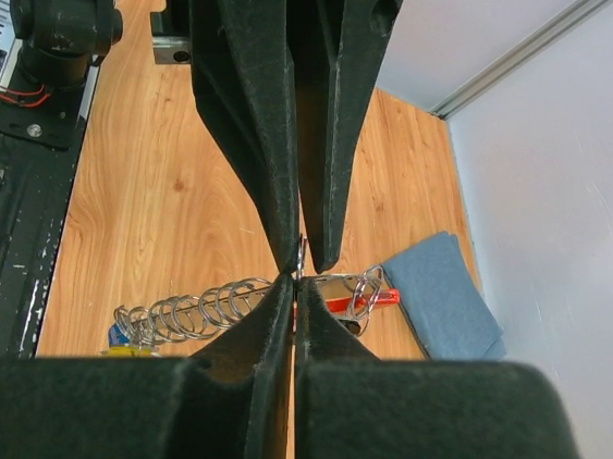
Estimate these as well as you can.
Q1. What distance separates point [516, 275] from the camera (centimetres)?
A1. 78.3 centimetres from the camera.

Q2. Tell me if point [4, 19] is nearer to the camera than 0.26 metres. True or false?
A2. false

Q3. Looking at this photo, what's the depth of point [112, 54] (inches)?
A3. Approximately 22.0 inches.

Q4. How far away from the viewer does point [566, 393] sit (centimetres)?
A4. About 66.1 centimetres from the camera.

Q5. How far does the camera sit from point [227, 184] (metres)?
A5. Looks like 0.581 metres.

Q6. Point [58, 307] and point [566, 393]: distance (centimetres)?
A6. About 72.7 centimetres apart.

